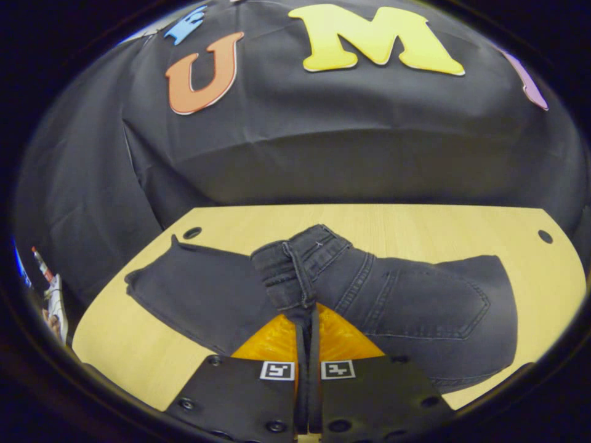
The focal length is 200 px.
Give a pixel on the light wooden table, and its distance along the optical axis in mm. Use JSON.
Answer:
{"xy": [402, 227], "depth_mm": 316}

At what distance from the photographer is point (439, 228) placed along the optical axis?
28.6cm

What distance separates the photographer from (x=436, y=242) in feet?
0.849

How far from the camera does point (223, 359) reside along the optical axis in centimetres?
6.4

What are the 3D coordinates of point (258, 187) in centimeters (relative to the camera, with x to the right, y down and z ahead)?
(-9.9, -10.2, 51.8)

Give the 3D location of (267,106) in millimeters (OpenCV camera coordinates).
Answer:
(-65, -290, 365)

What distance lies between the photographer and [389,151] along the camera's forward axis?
344mm

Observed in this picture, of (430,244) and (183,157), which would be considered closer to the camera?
(430,244)

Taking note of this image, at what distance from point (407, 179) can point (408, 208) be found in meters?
0.070

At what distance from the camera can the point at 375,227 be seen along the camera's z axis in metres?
0.338

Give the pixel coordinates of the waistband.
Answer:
(292, 274)

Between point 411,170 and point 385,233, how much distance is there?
17.6 cm

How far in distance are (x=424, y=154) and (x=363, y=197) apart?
0.598ft

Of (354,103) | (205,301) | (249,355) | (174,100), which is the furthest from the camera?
(174,100)

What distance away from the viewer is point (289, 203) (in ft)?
1.704

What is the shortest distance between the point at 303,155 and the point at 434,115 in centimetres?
30.0

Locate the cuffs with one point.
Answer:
(156, 282)

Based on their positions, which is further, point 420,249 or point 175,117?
point 175,117

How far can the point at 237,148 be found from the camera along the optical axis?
45.3 centimetres

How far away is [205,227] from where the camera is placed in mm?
482
